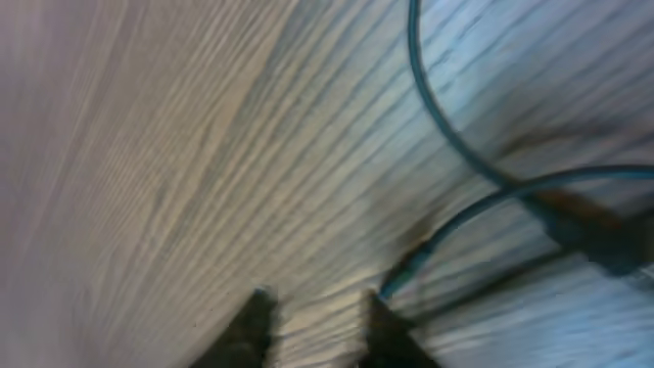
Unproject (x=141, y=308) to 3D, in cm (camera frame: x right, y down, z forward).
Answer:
(-15.8, 10.9, 28.4)

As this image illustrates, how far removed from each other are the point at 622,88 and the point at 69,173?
0.38 meters

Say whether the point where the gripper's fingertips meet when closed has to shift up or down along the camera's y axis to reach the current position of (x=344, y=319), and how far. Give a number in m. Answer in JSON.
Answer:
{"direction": "down", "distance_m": 0.041}

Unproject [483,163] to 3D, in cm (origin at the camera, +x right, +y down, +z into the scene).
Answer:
(6.4, -0.8, 13.2)

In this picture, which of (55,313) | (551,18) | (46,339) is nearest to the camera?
(551,18)

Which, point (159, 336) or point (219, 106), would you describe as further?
point (159, 336)

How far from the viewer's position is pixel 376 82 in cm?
14.6

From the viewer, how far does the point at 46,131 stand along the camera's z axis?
298mm

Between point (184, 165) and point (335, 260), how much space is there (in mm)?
119

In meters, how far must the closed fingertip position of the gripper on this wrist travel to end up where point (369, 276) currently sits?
0.08

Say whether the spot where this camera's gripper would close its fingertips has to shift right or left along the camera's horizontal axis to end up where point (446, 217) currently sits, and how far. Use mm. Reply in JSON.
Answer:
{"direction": "right", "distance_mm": 53}

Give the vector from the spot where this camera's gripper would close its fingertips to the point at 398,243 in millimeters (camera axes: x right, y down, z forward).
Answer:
(35, -6, 63)

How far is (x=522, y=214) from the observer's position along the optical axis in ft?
0.42

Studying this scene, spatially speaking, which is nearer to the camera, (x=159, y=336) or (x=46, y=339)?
(x=159, y=336)

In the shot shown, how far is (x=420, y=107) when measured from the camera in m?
0.14

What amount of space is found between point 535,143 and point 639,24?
1.76 inches

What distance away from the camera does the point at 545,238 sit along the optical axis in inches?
5.03

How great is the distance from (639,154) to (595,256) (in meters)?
0.04

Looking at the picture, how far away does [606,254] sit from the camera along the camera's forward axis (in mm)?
119

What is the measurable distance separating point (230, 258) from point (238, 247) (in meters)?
0.01

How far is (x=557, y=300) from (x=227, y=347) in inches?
5.18

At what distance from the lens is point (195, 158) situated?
212 millimetres

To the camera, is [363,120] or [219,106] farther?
[219,106]

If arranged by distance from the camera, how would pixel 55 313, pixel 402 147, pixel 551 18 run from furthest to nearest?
pixel 55 313 > pixel 402 147 > pixel 551 18

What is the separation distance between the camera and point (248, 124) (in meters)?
0.18

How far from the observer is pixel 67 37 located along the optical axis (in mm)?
251

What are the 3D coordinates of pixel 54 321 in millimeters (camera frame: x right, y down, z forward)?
(-316, 163, 385)
